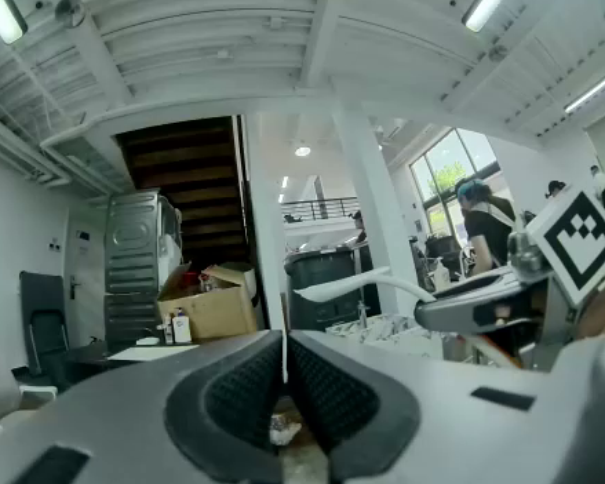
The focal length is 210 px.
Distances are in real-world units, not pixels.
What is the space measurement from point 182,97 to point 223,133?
23.45 inches

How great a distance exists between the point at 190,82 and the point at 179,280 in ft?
5.530

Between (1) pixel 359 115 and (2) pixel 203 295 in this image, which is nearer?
(2) pixel 203 295

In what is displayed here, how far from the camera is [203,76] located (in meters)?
1.353

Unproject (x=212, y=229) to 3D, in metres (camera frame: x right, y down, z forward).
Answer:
(-1.243, -0.162, 2.718)

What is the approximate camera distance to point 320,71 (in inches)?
54.25

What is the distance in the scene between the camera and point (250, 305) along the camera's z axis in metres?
1.267

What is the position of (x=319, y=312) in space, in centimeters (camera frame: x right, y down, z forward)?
(12.7, 52.3, 152.4)

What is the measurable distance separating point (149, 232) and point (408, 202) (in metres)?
6.186

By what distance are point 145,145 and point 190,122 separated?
0.563 metres

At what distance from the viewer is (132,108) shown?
3.901 ft

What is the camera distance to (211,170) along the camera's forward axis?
216.4 cm

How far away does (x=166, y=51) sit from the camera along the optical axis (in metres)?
1.004

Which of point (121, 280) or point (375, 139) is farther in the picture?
point (375, 139)

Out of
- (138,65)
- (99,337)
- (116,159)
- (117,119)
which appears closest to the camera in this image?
(138,65)

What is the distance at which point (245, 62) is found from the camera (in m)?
1.335

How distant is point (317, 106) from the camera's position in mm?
1698

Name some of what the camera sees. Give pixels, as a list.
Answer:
- squeegee [368,284]
